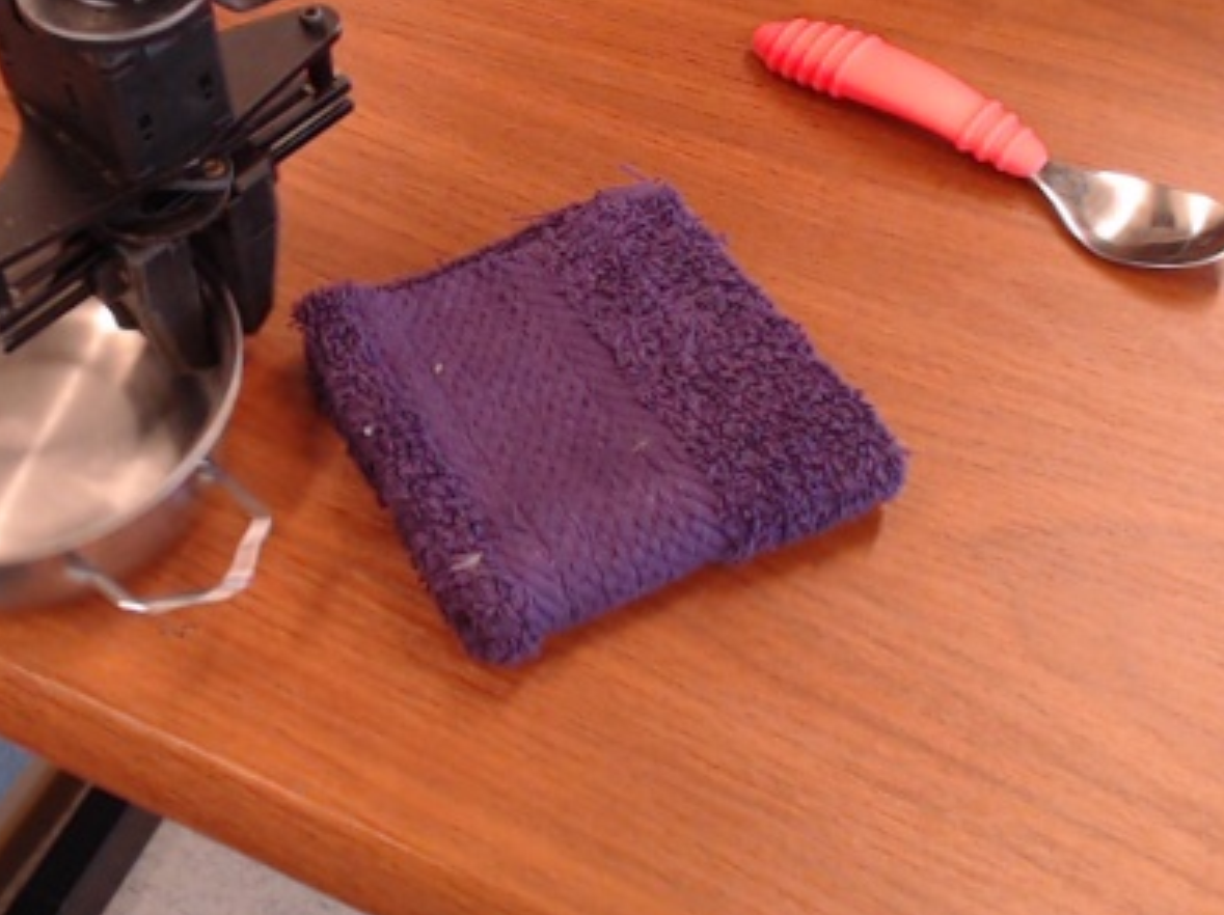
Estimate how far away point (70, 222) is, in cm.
38.6
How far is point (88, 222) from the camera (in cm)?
39.0
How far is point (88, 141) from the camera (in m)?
0.394
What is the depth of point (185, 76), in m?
0.385
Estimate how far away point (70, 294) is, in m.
0.404
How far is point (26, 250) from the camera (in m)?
0.383
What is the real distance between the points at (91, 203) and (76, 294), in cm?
2.6
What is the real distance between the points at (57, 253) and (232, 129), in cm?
4.6
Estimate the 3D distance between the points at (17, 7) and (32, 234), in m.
0.046
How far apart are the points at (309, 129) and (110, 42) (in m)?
0.084
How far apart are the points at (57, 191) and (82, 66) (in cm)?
3.2
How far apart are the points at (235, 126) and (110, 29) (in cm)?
5.3
